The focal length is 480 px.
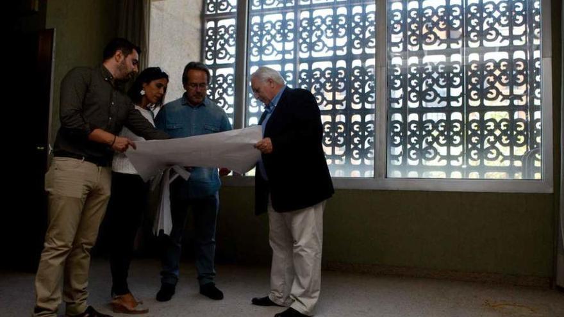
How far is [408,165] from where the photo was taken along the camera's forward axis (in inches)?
144

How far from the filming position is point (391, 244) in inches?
143

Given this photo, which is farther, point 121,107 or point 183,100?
point 183,100

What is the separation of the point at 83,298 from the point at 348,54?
8.61 feet

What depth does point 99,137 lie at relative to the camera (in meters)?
2.06

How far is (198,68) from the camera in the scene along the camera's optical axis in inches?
107

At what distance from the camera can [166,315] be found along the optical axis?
2365 mm

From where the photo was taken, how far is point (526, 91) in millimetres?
3404

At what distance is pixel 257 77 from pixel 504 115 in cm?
197

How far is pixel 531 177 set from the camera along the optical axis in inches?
133

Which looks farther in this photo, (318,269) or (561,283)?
(561,283)

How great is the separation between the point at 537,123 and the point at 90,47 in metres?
3.64

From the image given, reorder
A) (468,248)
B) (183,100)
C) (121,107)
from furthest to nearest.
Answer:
(468,248)
(183,100)
(121,107)

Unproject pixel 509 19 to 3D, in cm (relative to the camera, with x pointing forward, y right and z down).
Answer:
(346, 165, -101)

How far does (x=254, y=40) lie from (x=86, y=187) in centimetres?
240

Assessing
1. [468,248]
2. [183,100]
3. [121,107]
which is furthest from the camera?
[468,248]

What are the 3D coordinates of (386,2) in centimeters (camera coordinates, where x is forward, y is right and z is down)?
(374, 81, -122)

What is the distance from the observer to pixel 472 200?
136 inches

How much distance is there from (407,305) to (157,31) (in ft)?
10.7

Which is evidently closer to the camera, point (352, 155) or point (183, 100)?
point (183, 100)

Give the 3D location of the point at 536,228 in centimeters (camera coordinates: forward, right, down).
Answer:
(332, 176, 48)

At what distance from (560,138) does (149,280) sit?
2951 mm

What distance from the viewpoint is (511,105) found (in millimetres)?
3426
